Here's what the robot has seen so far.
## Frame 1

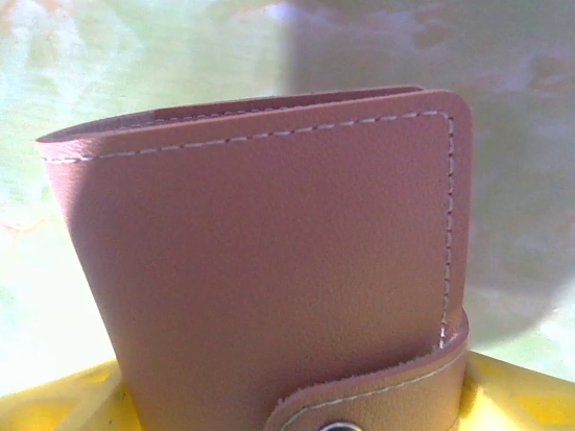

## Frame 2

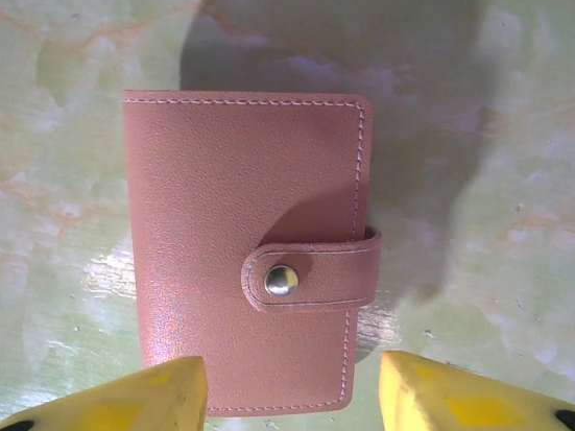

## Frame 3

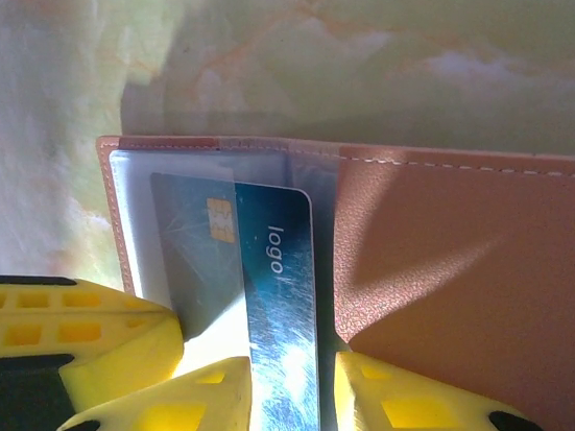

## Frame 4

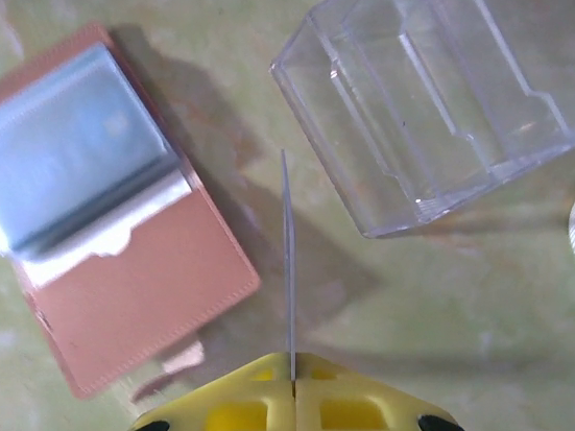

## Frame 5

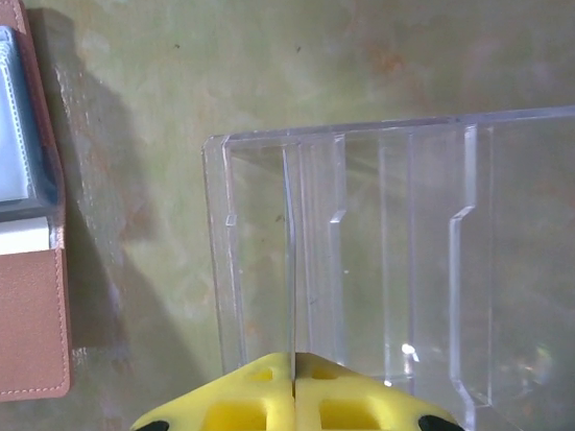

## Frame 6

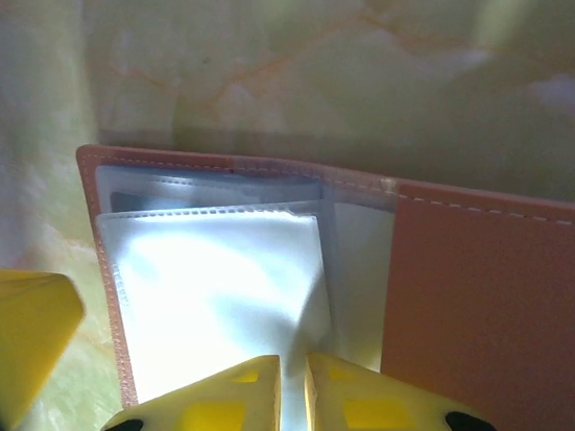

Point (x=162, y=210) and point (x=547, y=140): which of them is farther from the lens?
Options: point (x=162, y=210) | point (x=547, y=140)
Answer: point (x=162, y=210)
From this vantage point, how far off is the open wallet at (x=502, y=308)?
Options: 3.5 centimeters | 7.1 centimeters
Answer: 7.1 centimeters
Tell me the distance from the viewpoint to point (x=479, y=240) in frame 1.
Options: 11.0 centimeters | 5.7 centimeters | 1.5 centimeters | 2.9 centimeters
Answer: 11.0 centimeters
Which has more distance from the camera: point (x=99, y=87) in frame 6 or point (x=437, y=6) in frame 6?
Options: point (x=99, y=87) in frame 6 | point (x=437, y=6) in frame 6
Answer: point (x=99, y=87) in frame 6
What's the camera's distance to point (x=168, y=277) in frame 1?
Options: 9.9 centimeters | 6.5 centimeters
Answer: 6.5 centimeters
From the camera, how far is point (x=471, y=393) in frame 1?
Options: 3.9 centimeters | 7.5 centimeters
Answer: 7.5 centimeters
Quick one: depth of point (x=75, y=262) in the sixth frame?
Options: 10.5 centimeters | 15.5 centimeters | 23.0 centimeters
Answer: 15.5 centimeters
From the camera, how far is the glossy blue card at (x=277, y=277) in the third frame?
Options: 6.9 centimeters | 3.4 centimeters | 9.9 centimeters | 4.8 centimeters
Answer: 9.9 centimeters
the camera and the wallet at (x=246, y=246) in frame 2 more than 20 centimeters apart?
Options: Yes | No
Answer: No
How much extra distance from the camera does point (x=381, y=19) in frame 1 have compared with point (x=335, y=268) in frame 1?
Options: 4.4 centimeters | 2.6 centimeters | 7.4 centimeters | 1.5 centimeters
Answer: 2.6 centimeters
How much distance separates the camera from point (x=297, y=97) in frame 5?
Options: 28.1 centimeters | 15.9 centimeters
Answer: 15.9 centimeters
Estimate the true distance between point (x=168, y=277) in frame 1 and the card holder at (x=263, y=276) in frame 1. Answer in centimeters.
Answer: 1.5 centimeters
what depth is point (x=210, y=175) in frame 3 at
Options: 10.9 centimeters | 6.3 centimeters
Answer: 10.9 centimeters
